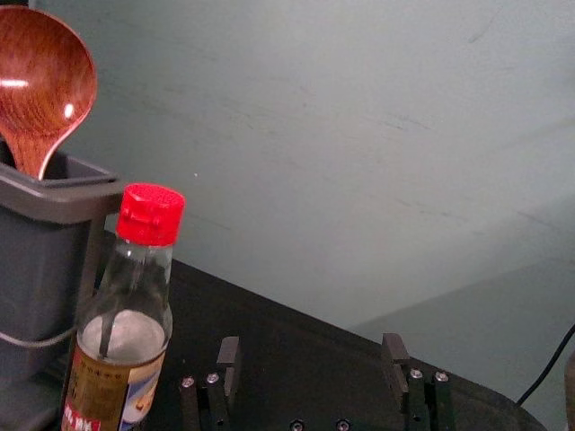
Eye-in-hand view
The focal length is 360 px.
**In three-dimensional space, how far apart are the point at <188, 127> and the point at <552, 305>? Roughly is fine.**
approx. 806 mm

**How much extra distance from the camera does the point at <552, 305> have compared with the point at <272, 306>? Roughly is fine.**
approx. 238 mm

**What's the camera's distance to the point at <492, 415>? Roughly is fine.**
approx. 370 mm

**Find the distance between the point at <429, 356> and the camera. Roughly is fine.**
approx. 751 mm

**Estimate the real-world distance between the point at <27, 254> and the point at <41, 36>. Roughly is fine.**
approx. 119 mm

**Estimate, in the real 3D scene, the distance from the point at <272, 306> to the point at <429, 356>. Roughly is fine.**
approx. 487 mm

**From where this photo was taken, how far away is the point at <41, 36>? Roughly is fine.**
approx. 192 mm

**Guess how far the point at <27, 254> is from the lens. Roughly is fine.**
approx. 171 mm

